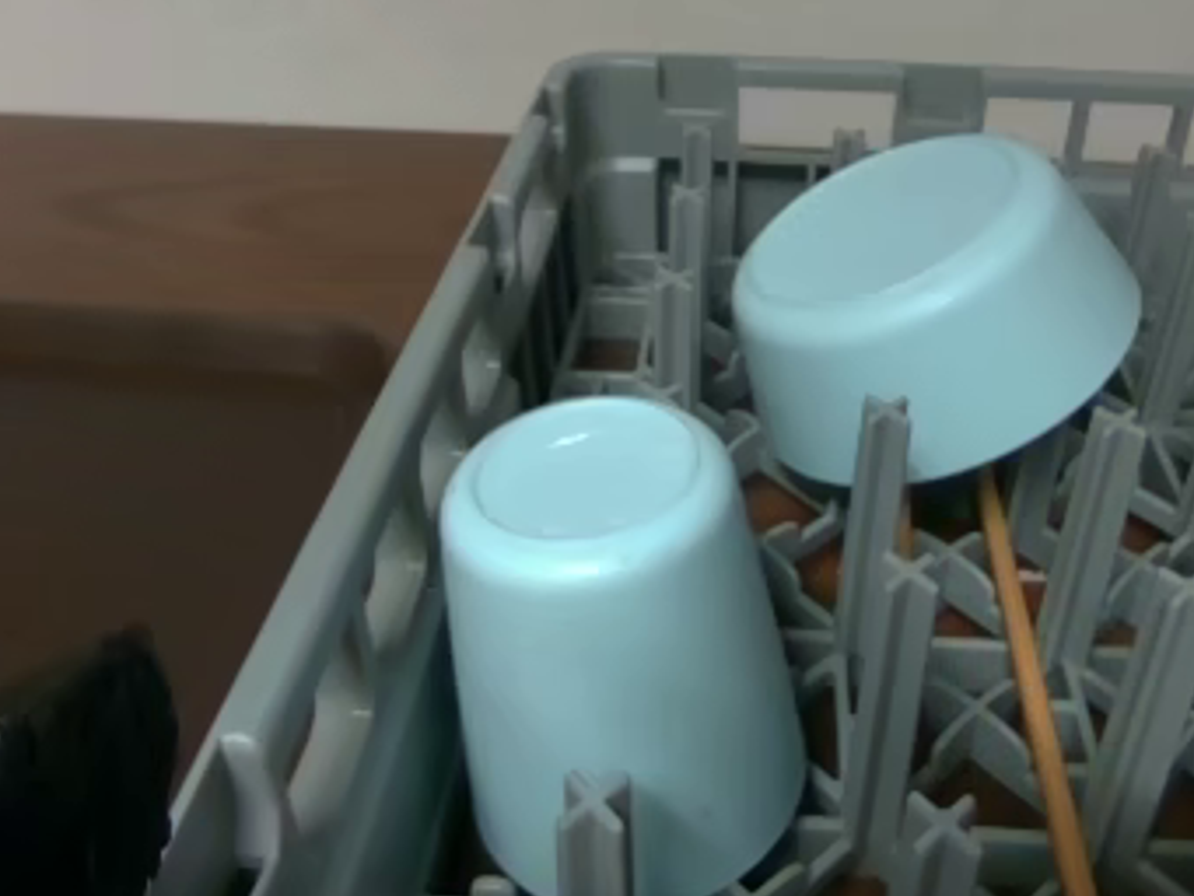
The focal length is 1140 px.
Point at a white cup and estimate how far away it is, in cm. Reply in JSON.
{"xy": [607, 659], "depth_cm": 19.9}
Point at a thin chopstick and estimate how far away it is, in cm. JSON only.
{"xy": [1034, 694], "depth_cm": 27.2}
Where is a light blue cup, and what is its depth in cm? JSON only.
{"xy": [940, 309], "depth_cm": 27.8}
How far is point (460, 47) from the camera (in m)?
0.602
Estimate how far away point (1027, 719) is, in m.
0.269
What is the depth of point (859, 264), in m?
0.301
